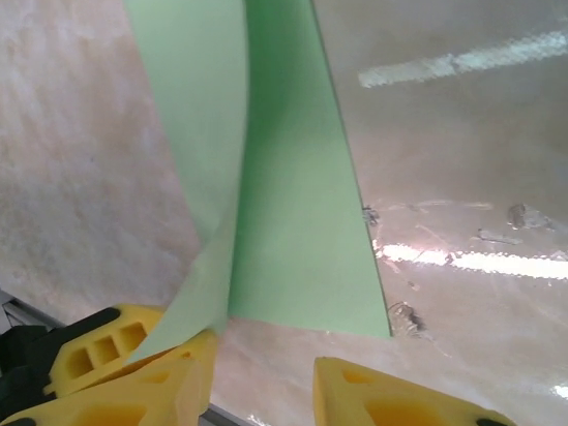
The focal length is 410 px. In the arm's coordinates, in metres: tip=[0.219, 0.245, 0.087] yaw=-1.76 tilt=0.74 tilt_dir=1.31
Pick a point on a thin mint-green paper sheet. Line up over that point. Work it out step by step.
Thin mint-green paper sheet: at (301, 259)
Spot straight below the gripper: (395, 263)
Offset right in the image ≈ -0.040 m
Offset up in the image ≈ -0.013 m
Image right, in the arm's axes = (cos(yaw), sin(yaw)) = (cos(-1.76), sin(-1.76)) = (-0.188, -0.982)
Image up, in the arm's axes = (-sin(yaw), cos(yaw)) = (0.982, -0.188)
Move = offset right * image right + offset up * image up = -0.040 * (-0.188, -0.982) + (-0.013) * (0.982, -0.188) = (-0.005, 0.042) m
Goal = tip + move = (0.219, 0.245) + (-0.005, 0.042) = (0.214, 0.287) m
Distance to move = sqrt((-0.005)^2 + 0.042^2) = 0.042 m
Lined up to begin with (within 0.02 m)? 0.042 >= 0.02, so no
